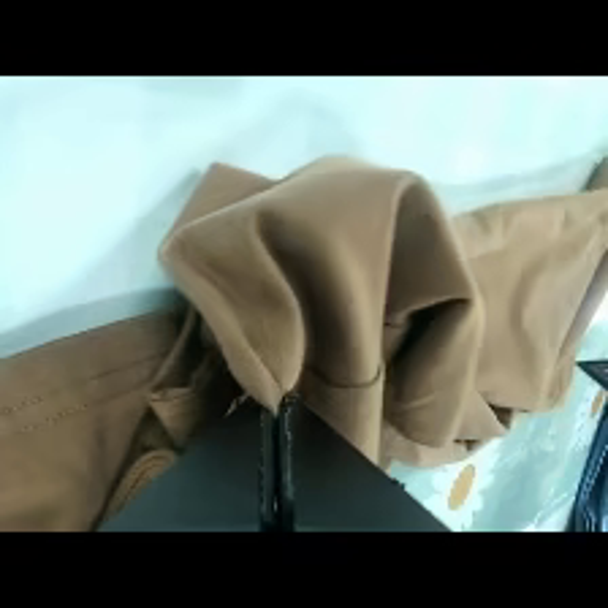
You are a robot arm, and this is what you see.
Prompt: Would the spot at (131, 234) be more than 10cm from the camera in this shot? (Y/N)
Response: Y

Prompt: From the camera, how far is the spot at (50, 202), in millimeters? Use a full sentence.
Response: From the viewpoint of this photo, the spot at (50, 202) is 194mm away.

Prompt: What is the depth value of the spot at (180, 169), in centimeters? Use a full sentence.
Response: The spot at (180, 169) has a depth from the camera of 22.3cm.

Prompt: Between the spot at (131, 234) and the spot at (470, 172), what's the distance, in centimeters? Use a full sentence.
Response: The segment joining the spot at (131, 234) and the spot at (470, 172) has a length of 22.0cm.

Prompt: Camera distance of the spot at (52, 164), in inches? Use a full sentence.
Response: The spot at (52, 164) is at a depth of 7.5in.

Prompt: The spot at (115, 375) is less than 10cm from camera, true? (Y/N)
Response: N

